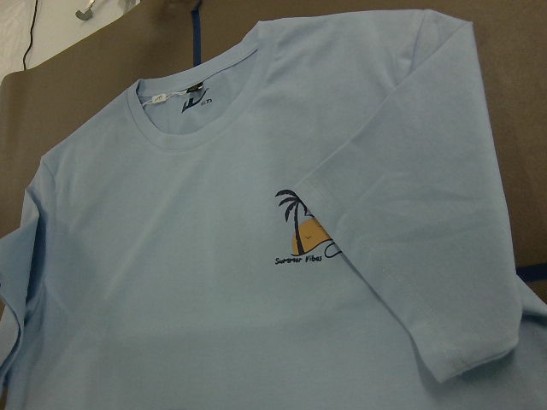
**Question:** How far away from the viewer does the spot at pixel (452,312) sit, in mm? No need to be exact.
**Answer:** About 249 millimetres.

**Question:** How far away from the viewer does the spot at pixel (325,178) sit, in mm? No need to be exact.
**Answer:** About 323 millimetres.

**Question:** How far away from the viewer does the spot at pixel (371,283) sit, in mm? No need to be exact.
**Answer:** About 284 millimetres.

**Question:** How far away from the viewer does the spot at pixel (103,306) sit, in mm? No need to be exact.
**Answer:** About 396 millimetres.

